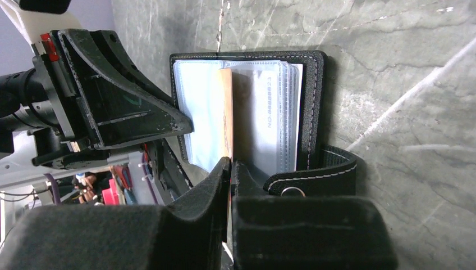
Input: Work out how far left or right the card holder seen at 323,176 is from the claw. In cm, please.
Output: Right by 3.8 centimetres
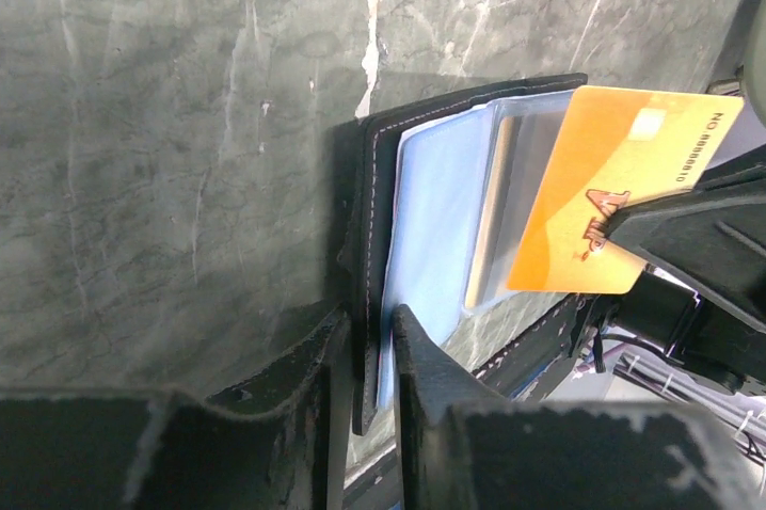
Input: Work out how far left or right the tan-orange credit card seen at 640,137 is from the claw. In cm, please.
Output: Right by 8.4 centimetres
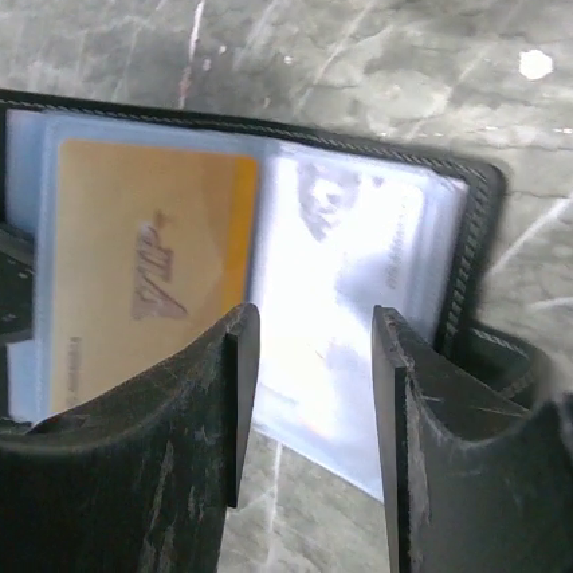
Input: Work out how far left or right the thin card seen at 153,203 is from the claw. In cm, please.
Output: Left by 4.6 centimetres
